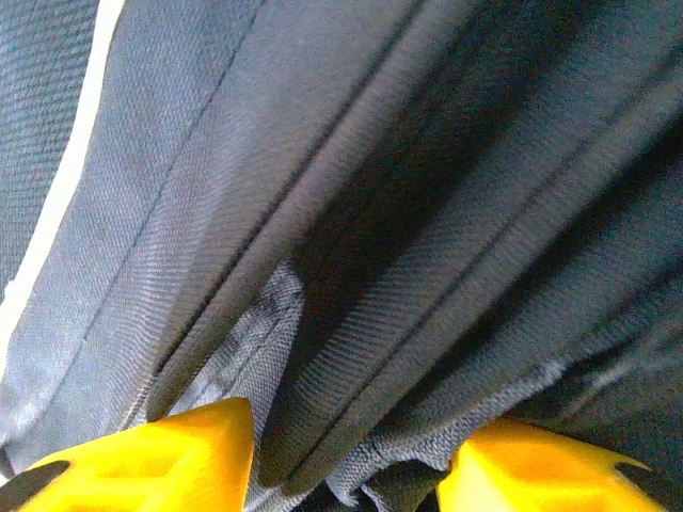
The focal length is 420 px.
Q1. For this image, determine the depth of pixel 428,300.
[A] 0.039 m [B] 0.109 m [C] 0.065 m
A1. [C]

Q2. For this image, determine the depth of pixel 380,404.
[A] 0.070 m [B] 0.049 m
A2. [A]

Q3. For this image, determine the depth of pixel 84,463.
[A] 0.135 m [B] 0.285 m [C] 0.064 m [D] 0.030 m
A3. [C]

